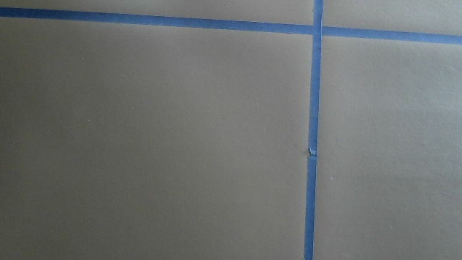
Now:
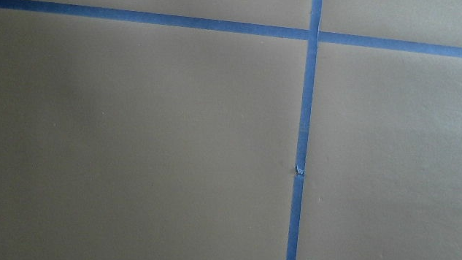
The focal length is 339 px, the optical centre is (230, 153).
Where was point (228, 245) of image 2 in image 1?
[251, 224]
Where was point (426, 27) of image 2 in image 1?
[416, 18]
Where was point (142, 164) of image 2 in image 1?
[169, 153]
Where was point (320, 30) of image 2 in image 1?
[322, 25]
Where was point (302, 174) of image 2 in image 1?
[315, 155]
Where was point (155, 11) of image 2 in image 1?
[176, 15]
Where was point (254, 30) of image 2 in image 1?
[264, 28]
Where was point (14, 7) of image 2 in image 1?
[49, 17]
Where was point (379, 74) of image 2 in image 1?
[377, 62]
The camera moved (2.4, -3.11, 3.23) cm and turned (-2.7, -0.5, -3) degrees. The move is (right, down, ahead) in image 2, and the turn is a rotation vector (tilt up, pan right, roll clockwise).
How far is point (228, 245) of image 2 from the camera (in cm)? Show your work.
Same point in image 1: (251, 224)
Lens distortion: small
Corrected for the turn = (251, 224) rotated by (2.7, 0.5, 3) degrees = (250, 209)
Shift in y = 209 − 245 = -36 px
Pixels from centre = 209 − 153 = 56 px
Depth = (focal length × move down − pixels from centre × move ahead) ÷ shift = (339 × (-3.11) − 56 × 3.23) ÷ (-36) = (-1054.29 − 180.88) ÷ (-36) = -1235.17 ÷ (-36) = 34.3 cm
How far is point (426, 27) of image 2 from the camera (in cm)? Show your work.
Same point in image 1: (416, 18)
Lens distortion: small
Corrected for the turn = (416, 18) rotated by (2.7, 0.5, 3) degrees = (431, 9)
Shift in y = 9 − 27 = -18 px
Pixels from centre = 9 − 153 = -144 px
Depth = (focal length × move down − pixels from centre × move ahead) ÷ shift = (339 × (-3.11) − (-144) × 3.23) ÷ (-18) = (-1054.29 − (-465.12)) ÷ (-18) = -589.17 ÷ (-18) = 32.7 cm
